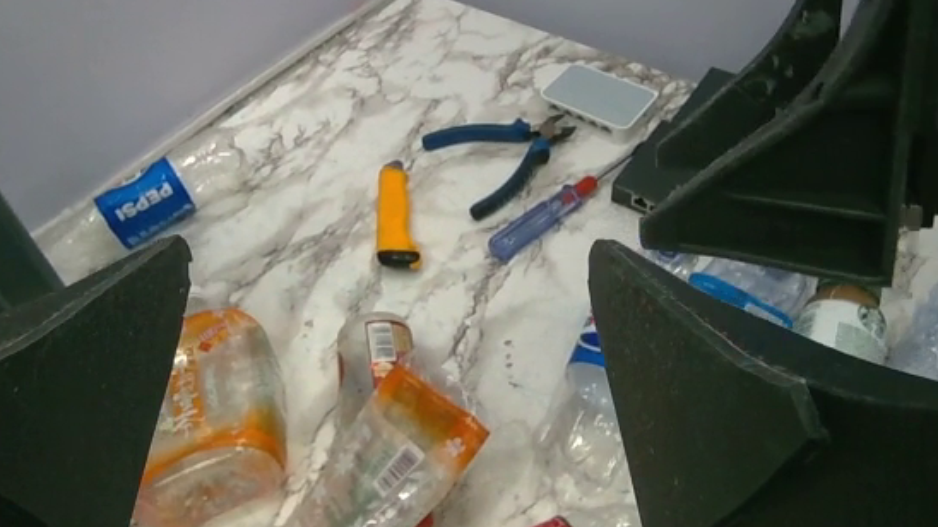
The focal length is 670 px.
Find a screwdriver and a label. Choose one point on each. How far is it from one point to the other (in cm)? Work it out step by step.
Screwdriver: pixel (521, 231), depth ≈ 58.6 cm
Label: pixel (151, 201), depth ≈ 63.0 cm
Gap across the image ≈ 34.2 cm
Depth gap = 63.0 - 58.6 = 4.4 cm
Distance = sqrt(gap across the image^2 + depth gap^2) = sqrt(34.2^2 + 4.4^2) = 34.5 cm
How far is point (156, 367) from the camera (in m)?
0.131
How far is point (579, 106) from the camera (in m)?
0.683
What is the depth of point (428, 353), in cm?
53.1
